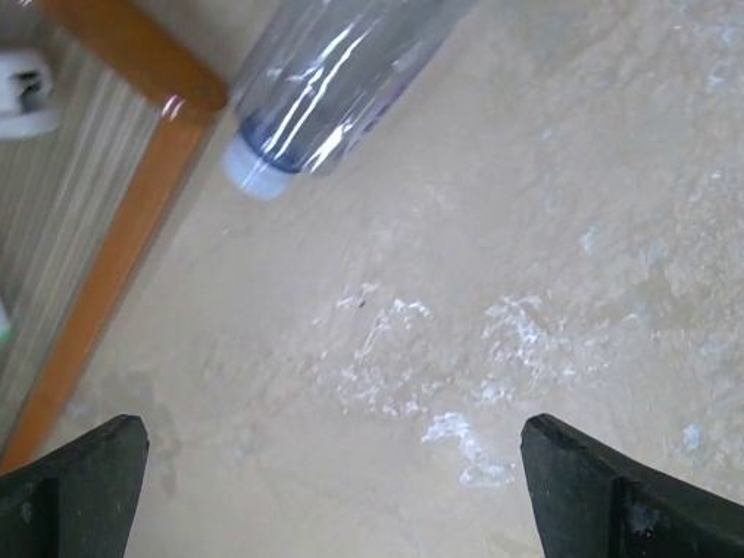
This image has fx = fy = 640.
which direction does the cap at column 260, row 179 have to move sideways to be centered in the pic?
right
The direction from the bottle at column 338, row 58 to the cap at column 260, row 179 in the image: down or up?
down
